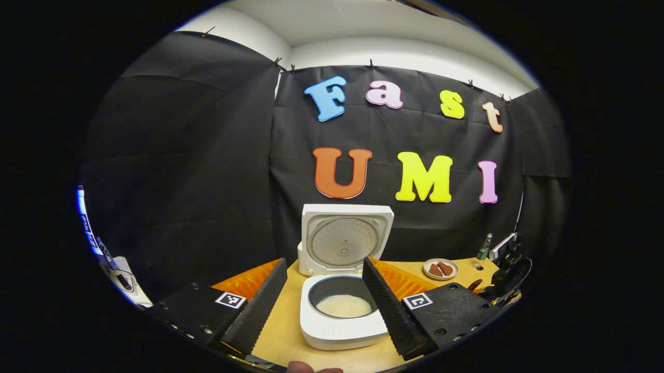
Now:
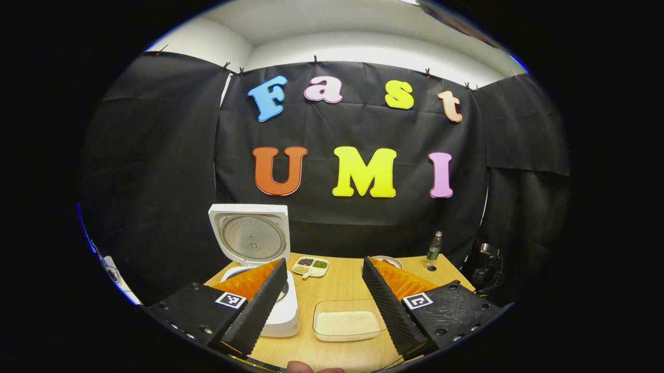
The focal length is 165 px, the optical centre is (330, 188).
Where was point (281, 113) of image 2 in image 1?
[343, 114]
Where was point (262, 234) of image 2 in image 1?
[358, 239]
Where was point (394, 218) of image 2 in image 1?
[448, 223]
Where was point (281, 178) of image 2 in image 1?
[345, 181]
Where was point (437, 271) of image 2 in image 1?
[483, 270]
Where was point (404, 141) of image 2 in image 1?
[458, 149]
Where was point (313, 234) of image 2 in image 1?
hidden
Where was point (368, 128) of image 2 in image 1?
[427, 135]
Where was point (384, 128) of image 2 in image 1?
[441, 136]
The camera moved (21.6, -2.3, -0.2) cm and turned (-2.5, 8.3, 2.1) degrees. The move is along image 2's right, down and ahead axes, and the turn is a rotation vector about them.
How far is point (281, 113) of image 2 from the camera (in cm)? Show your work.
Match in image 1: (343, 114)
Lens distortion: too large to triangulate
Depth by eye ≈ 83.7 cm
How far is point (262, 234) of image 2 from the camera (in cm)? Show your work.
Match in image 1: (358, 239)
Lens distortion: too large to triangulate
Depth by eye ≈ 43.6 cm
